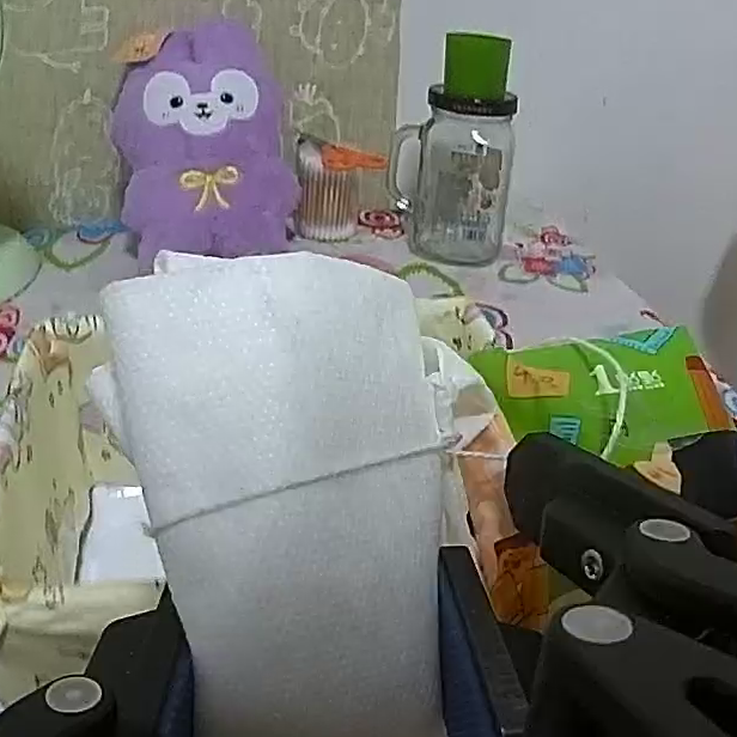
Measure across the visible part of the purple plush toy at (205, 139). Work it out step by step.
Real span ≈ 12.9 cm
Endpoints: (119, 150), (281, 131)
Apparent span = sqrt((281 - 119)^2 + (150 - 131)^2) = 163 px
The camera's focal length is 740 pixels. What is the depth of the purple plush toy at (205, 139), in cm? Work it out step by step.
Depth = focal length * real span / apparent span = 740 * 12.9 / 163 = 58.6 cm
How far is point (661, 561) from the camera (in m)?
0.076
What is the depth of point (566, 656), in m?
0.060
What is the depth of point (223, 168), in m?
0.536
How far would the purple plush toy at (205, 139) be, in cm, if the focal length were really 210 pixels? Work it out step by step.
Depth = focal length * real span / apparent span = 210 * 12.9 / 163 = 16.6 cm
